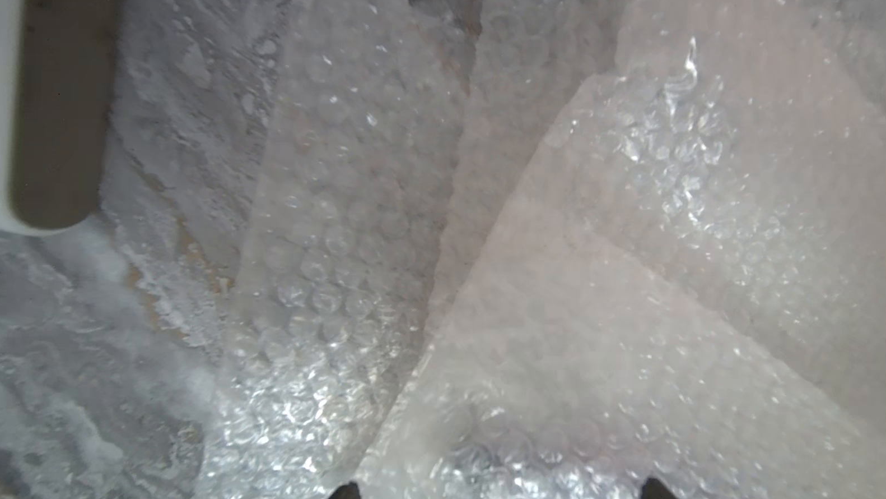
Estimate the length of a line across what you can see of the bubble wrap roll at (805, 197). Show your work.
Physical span: about 11.7 cm
Edges: (723, 312), (872, 105)
Apparent span = sqrt((872 - 723)^2 + (312 - 105)^2) = 255 px
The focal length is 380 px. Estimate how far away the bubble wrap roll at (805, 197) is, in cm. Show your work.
Distance from the camera = focal length * physical span / apparent span = 380 * 11.7 / 255 = 17.4 cm
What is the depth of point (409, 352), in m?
0.143
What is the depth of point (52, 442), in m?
0.119
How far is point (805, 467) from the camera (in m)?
0.205
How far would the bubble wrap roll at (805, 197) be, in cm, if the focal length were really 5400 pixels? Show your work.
Distance from the camera = focal length * physical span / apparent span = 5400 * 11.7 / 255 = 247.8 cm
